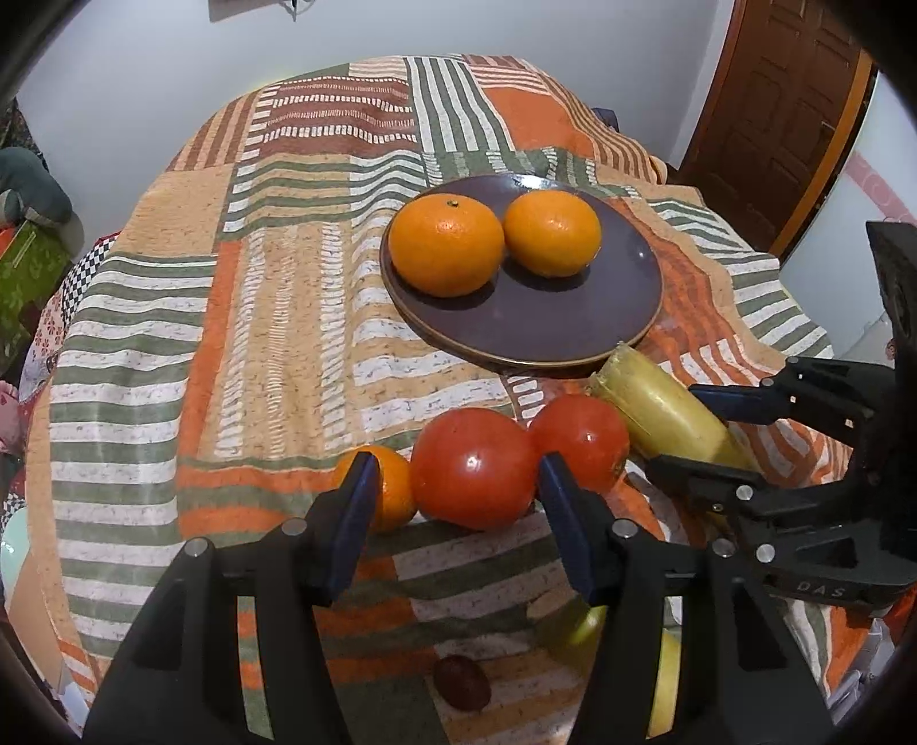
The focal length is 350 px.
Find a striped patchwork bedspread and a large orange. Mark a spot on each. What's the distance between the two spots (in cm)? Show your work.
Striped patchwork bedspread: pixel (236, 345), depth ~ 18.9 cm
Large orange: pixel (444, 239), depth ~ 17.9 cm
Difference across the image ~ 14.2 cm
Depth difference = 18.9 - 17.9 = 1.0 cm
Straight-line distance = sqrt(difference across the image**2 + depth difference**2) = sqrt(14.2**2 + 1.0**2) = 14.2 cm
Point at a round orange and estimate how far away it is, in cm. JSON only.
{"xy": [552, 231], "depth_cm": 19.3}
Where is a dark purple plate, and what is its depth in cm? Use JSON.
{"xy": [530, 321], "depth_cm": 20.0}
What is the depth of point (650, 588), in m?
0.053
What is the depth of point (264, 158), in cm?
25.9
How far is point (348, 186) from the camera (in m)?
0.279
